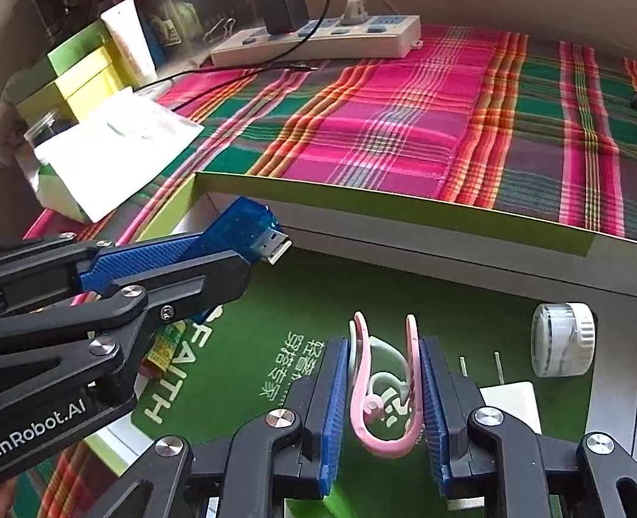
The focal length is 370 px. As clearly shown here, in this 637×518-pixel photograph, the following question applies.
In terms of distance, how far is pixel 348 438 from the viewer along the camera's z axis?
0.127m

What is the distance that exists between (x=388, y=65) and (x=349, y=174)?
0.528 ft

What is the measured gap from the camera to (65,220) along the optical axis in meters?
0.296

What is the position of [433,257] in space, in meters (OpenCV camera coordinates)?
(0.051, 0.000, 0.159)

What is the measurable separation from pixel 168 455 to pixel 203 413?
0.282 ft

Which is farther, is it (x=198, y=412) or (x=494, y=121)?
(x=494, y=121)

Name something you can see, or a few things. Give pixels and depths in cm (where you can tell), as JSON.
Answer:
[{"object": "white round cap", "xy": [561, 338], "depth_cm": 10.1}, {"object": "box", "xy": [622, 271], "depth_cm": 11.3}, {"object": "USB meter", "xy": [245, 226], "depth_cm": 14.6}, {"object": "pink-and-white U-shaped clip", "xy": [381, 391]}, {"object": "white charger", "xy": [511, 401], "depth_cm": 10.0}]

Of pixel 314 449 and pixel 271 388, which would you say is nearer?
pixel 314 449

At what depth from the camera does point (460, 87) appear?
0.845 feet

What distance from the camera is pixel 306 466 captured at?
0.234ft

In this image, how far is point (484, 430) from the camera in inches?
2.71

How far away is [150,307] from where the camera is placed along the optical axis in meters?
0.104

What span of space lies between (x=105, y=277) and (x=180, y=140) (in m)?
0.209

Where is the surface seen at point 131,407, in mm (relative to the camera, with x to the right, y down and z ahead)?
(-49, 37, 81)

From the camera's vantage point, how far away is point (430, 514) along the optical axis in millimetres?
101

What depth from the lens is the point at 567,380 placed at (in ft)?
0.369

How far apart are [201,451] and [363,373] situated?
0.186ft

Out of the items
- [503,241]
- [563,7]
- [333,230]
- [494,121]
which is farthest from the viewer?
[563,7]
